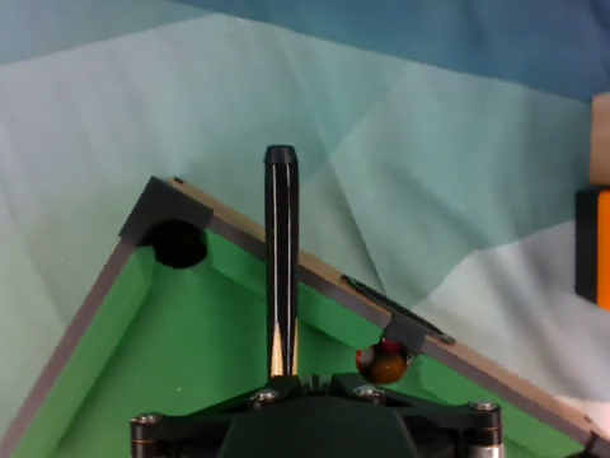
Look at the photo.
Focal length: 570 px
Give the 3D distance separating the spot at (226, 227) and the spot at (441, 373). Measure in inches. Approximately 6.1 inches.
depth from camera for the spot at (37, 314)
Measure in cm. Approximately 40.0 centimeters.
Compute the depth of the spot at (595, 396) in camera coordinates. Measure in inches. Approximately 16.7 inches.
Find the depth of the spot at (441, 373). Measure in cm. Approximately 34.4 centimeters.
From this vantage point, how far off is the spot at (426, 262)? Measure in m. Approximately 0.407 meters.
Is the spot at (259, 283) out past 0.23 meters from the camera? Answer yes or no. Yes.
